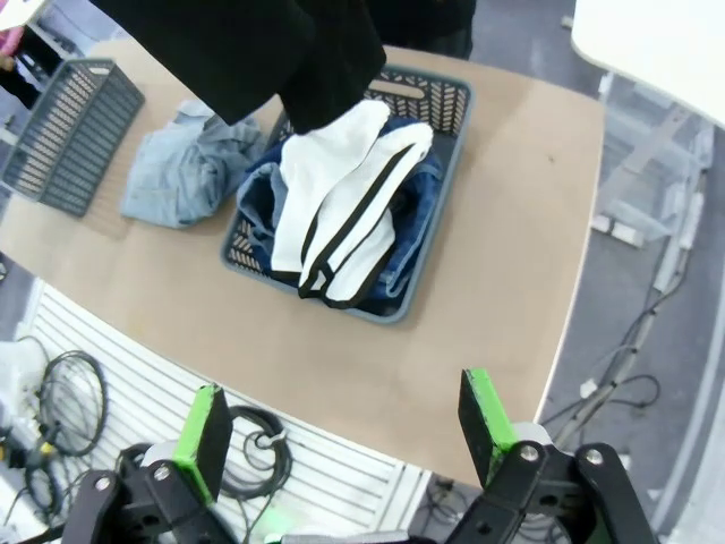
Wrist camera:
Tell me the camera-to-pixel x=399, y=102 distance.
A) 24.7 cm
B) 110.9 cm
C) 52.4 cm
C) 52.4 cm
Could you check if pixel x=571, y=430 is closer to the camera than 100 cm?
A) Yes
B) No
B) No
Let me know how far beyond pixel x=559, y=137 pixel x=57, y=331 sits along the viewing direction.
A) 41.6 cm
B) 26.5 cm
B) 26.5 cm
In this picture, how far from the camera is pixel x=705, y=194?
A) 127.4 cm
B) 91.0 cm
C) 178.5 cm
A) 127.4 cm
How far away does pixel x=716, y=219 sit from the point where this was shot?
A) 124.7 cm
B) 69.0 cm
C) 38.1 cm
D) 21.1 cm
A) 124.7 cm
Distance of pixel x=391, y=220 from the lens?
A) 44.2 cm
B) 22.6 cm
A) 44.2 cm
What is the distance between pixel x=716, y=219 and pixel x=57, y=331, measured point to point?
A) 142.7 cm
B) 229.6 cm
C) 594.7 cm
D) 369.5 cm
B) 229.6 cm
